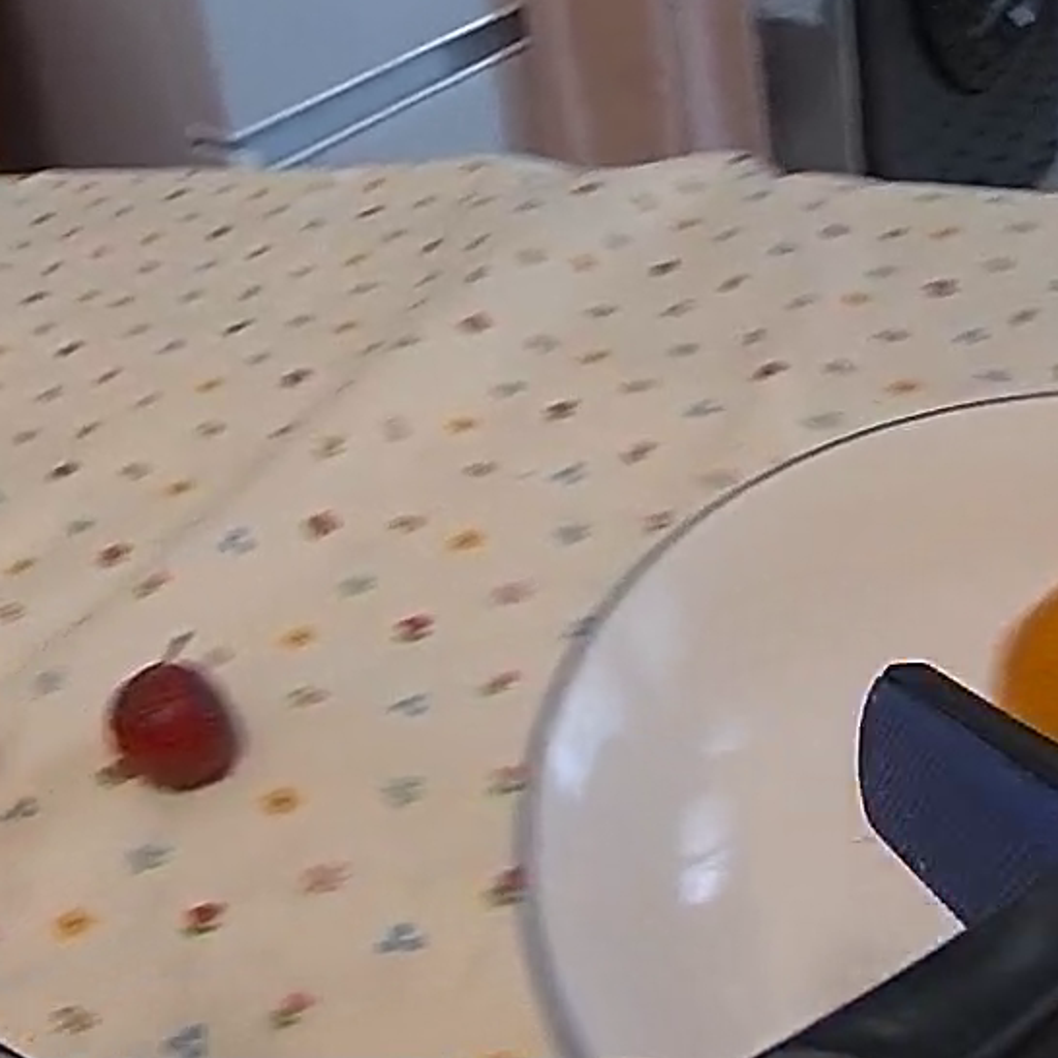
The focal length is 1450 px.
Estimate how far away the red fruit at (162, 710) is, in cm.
29.9
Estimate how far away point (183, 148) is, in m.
1.10
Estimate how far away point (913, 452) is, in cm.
27.6
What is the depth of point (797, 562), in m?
0.27
